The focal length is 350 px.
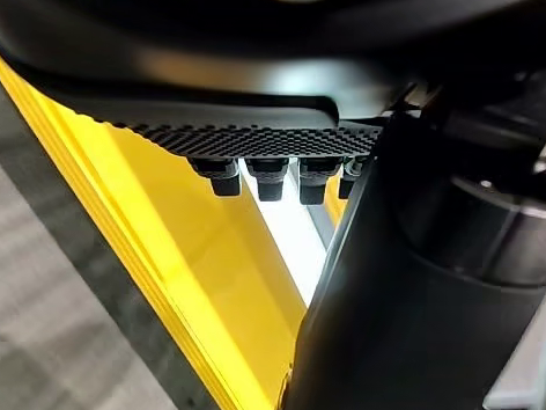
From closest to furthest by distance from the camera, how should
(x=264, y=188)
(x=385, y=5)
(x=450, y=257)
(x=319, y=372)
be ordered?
(x=385, y=5) → (x=450, y=257) → (x=319, y=372) → (x=264, y=188)

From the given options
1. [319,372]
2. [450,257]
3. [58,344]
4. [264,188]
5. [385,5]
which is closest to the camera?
[385,5]

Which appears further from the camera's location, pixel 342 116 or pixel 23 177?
pixel 23 177

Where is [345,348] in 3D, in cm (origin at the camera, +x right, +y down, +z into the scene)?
(1.7, 3.4, 8.1)

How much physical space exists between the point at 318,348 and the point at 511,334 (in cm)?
4.3

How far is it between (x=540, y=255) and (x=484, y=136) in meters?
0.025

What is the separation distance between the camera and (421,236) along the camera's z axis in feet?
0.224

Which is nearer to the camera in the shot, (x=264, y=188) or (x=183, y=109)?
(x=183, y=109)

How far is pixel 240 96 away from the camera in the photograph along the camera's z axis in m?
0.062

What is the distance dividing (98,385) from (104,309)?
147 mm

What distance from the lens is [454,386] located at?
7.4 centimetres

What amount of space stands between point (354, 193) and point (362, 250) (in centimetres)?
1.4

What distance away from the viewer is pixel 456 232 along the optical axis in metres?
0.065

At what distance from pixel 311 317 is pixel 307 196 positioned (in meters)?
0.102

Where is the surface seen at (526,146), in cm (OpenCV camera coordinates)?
(4.5, -1.0, 6.1)

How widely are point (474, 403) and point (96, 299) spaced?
0.807 metres

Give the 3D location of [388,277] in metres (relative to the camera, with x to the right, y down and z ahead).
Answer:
(0.025, 0.015, 0.073)

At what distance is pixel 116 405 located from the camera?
2.345ft

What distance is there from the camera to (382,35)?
0.161 feet

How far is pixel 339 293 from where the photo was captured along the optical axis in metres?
0.082

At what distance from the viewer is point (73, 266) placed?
0.729m

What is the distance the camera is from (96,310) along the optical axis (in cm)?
74.2
